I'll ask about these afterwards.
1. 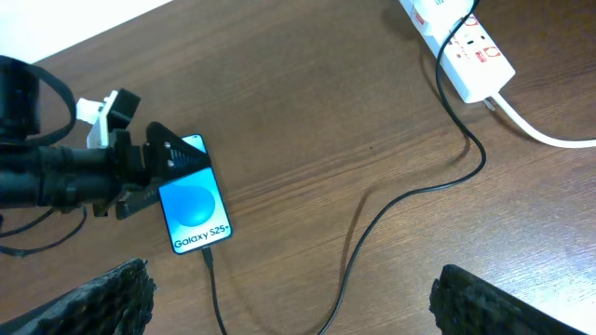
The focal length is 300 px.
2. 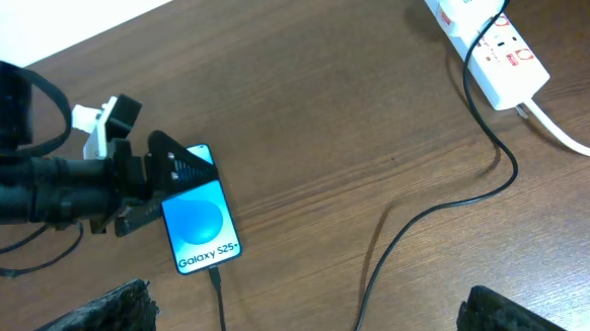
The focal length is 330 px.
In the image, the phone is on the left.
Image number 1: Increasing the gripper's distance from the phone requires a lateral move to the right.
